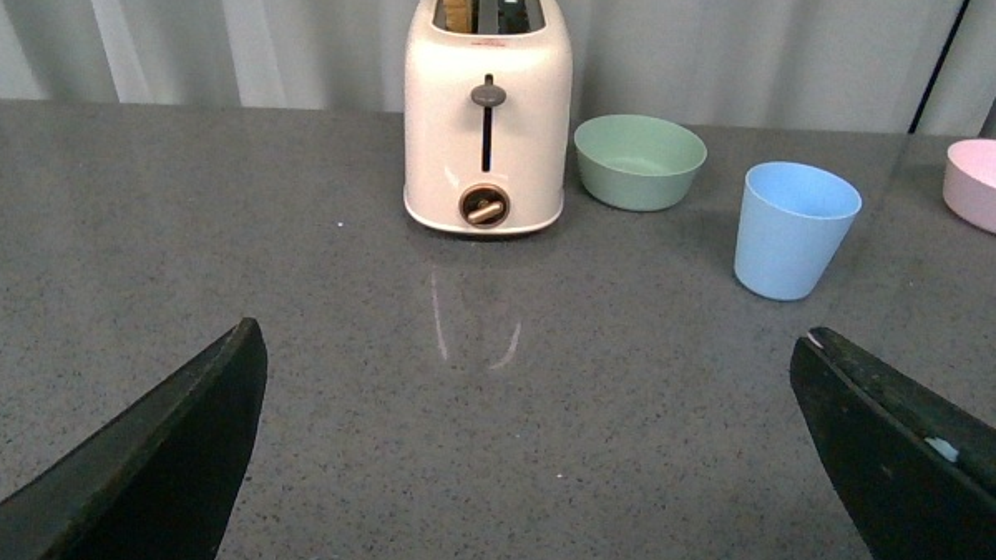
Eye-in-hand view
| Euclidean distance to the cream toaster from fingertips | 0.364 m |
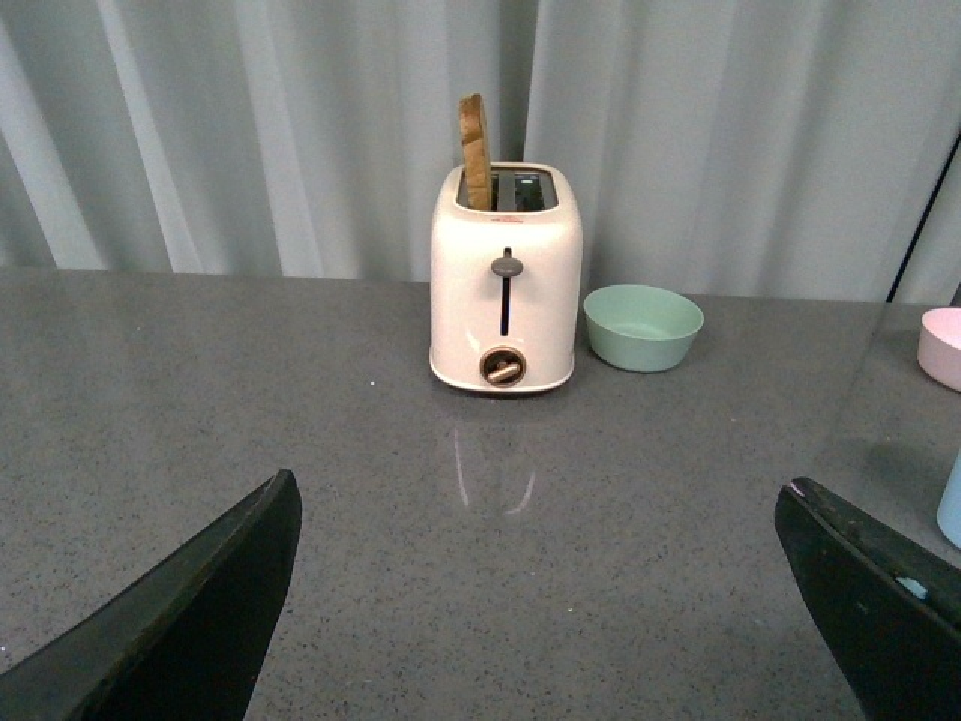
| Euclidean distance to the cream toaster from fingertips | 0.366 m |
